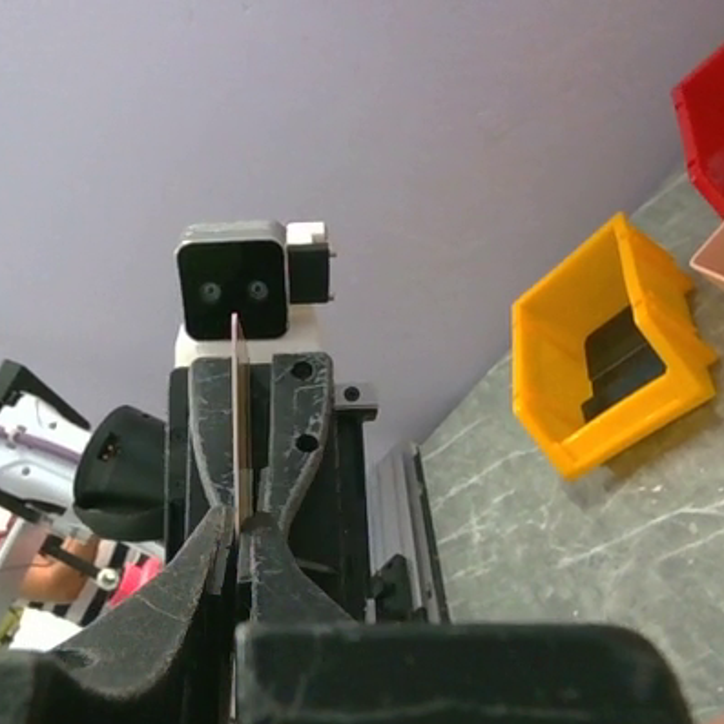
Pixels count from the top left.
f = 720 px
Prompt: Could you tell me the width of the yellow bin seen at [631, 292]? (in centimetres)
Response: about 17.7 centimetres

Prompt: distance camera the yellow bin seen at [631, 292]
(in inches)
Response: about 19.5 inches

